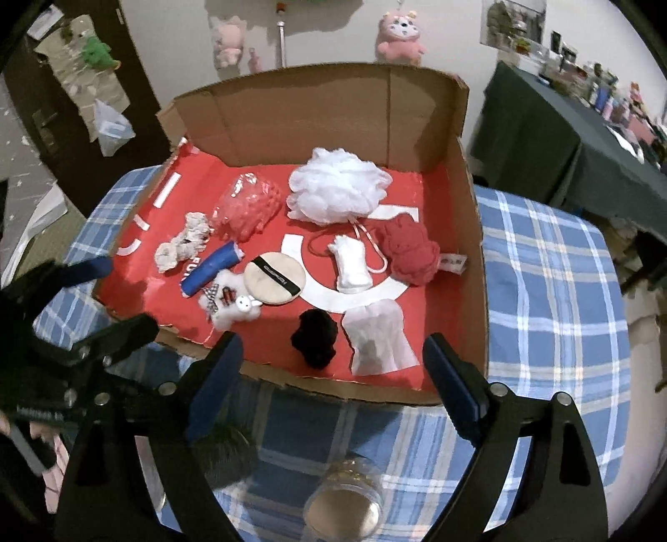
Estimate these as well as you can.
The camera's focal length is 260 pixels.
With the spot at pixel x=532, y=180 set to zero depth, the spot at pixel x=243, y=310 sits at -354 mm.
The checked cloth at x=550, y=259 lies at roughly 220 mm from the camera.
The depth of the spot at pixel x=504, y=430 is 49 mm.
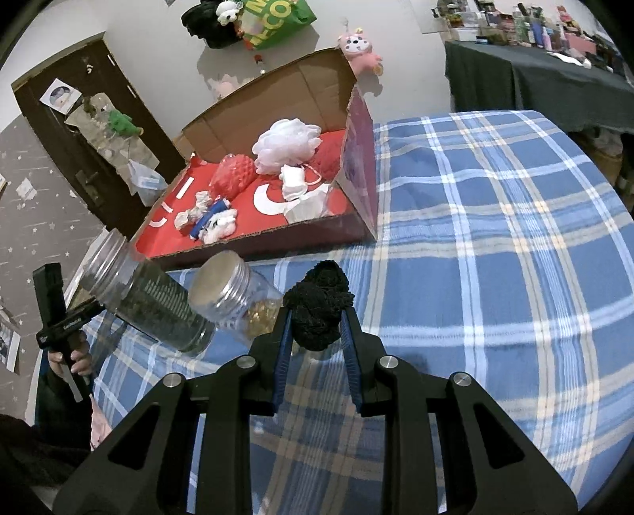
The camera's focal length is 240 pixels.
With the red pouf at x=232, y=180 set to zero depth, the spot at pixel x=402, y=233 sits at -149 mm.
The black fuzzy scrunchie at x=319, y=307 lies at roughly 113 mm from the camera.
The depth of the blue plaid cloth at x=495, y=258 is 137 mm.
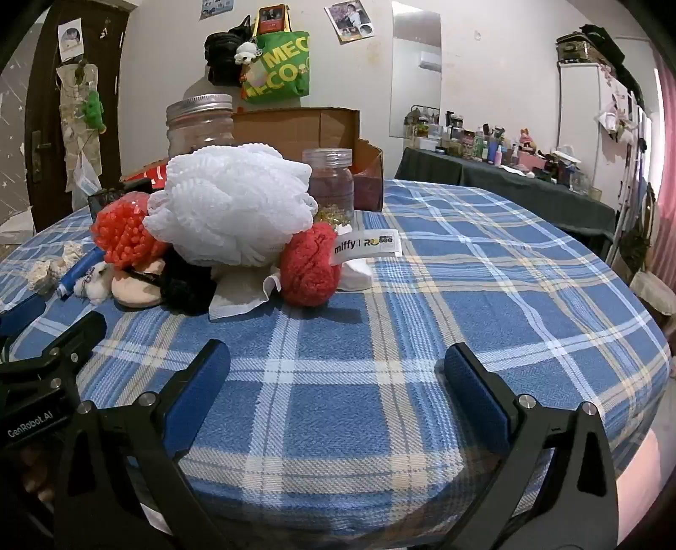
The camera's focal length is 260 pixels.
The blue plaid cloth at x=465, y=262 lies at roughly 197 mm from the camera.
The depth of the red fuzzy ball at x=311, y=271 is 125 mm.
